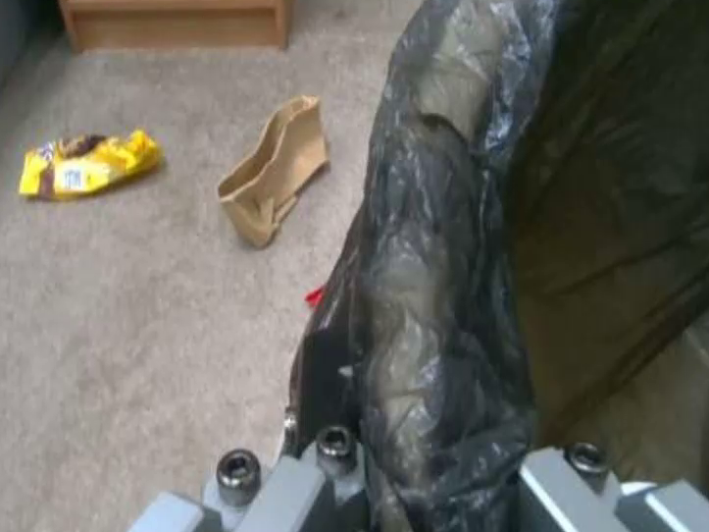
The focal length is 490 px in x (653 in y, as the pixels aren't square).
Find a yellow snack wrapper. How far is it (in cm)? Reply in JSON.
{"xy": [64, 169], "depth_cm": 64.3}
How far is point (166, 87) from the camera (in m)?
0.799
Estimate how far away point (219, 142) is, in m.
0.712
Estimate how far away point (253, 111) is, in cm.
75.5
